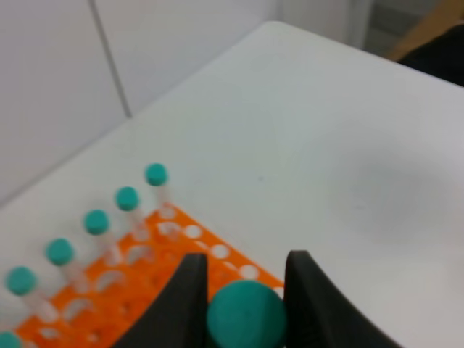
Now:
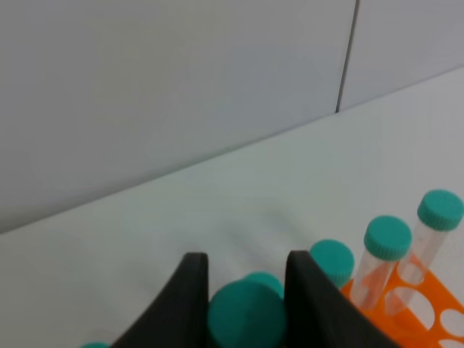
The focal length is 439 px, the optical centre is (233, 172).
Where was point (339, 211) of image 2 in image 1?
hidden
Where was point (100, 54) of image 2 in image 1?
out of view
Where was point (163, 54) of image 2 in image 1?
out of view
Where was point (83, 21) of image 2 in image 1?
out of view
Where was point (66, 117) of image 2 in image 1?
out of view
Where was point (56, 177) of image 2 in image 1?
out of view
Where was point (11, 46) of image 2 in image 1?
out of view
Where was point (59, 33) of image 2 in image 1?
out of view
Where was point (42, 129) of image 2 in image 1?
out of view
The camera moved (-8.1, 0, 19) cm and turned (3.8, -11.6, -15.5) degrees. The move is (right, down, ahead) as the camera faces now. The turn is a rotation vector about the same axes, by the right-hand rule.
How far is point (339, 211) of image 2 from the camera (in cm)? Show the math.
Same point in image 1: hidden, so can't triangulate
Depth by eye ~ 42.3 cm
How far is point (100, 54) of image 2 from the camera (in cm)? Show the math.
Same point in image 1: out of view, so can't triangulate
Depth by eye ~ 35.7 cm
